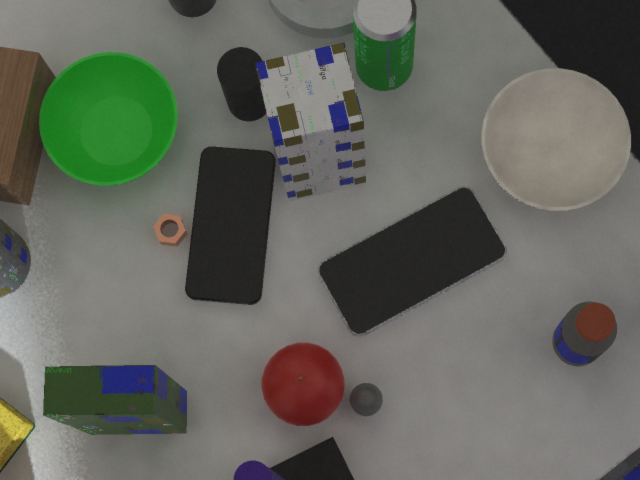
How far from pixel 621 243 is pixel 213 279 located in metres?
0.364

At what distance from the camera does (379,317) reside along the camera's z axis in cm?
119.0

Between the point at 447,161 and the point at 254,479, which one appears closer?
the point at 254,479

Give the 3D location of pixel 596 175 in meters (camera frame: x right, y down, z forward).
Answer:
(0.246, -0.057, 1.207)

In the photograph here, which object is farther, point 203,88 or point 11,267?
point 203,88

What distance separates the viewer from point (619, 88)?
184.9cm

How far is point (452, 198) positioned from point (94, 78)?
1.130 ft

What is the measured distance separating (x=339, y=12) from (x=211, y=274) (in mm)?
267

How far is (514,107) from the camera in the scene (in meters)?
1.221

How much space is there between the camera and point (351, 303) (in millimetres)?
1194

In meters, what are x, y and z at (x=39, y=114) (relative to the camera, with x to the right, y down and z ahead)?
(-0.253, -0.113, 1.221)

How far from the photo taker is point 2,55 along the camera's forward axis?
3.908 feet

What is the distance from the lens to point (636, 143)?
1930 mm

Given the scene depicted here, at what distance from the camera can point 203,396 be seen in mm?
1190

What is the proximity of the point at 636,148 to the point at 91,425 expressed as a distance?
1095 mm

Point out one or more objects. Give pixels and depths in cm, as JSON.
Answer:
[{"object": "bowl", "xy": [556, 139], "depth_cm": 122.4}, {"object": "cylinder", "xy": [241, 83], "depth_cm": 116.6}]

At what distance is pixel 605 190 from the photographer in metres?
1.176

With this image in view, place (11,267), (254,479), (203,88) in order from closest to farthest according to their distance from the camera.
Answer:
1. (254,479)
2. (11,267)
3. (203,88)
